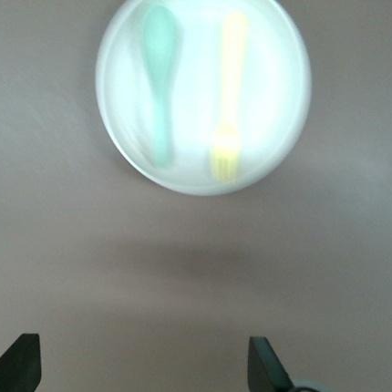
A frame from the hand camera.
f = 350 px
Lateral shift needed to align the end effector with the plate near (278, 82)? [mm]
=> That's 122 millimeters right.
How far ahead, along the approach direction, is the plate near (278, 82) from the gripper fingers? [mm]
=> The plate near (278, 82): 205 millimeters.
